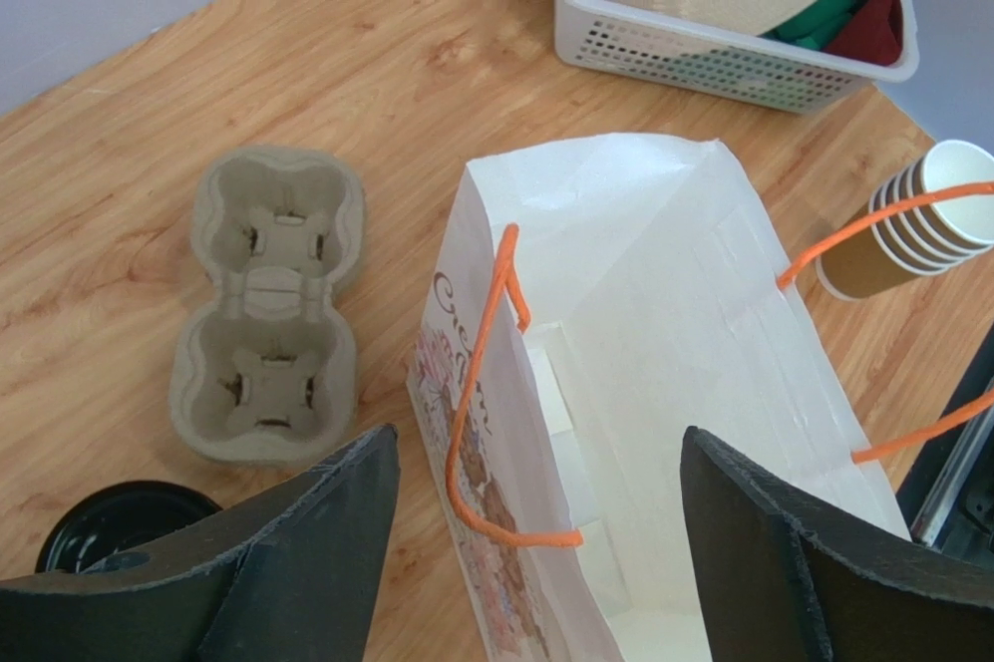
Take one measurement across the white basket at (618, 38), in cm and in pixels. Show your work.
Actual size ≈ 32.0 cm
Edges: (559, 56), (917, 56)
Size in pixels = 917 - 559 = 358 px
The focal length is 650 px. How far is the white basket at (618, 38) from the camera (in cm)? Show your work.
Distance = focal length × actual size / size in pixels = 650 × 32.0 / 358 = 58.1 cm
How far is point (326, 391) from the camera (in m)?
0.401
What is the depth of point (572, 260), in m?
0.343
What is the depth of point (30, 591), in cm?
4.3
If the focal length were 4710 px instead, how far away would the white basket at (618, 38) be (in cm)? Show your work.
Distance = focal length × actual size / size in pixels = 4710 × 32.0 / 358 = 421.0 cm
